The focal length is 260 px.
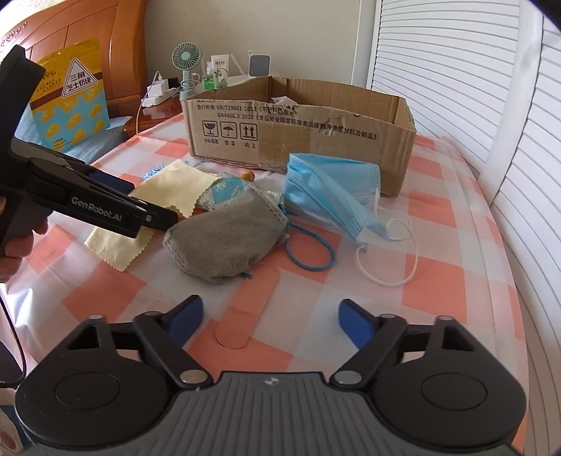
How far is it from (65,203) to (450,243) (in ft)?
0.963

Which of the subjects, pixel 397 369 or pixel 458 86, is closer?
pixel 397 369

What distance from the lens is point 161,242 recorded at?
0.642 ft

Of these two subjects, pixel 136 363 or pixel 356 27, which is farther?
pixel 356 27

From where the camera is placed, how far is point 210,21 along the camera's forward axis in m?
0.704

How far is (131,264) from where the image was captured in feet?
0.584

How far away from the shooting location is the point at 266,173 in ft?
0.912

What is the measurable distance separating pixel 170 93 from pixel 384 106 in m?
0.726

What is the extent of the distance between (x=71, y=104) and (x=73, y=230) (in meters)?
0.599

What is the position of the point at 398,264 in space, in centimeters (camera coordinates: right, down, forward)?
(9.5, 1.8, 18.3)

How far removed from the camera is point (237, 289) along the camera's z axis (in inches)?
6.53

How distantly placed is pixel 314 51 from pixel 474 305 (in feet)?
3.307

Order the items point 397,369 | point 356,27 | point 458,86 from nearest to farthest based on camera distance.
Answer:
point 397,369 → point 458,86 → point 356,27

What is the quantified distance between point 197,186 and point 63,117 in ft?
2.180

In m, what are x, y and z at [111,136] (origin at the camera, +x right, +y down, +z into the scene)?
(-0.472, -0.303, 0.613)

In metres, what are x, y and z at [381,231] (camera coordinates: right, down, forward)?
(0.068, -0.006, 0.155)

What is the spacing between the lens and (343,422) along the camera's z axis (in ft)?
0.148

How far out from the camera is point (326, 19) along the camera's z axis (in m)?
0.701

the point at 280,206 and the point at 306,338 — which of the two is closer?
the point at 306,338

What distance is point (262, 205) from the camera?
0.659ft

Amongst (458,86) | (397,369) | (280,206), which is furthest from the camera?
(458,86)

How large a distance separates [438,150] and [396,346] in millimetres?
418

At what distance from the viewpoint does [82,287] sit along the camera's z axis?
159 millimetres
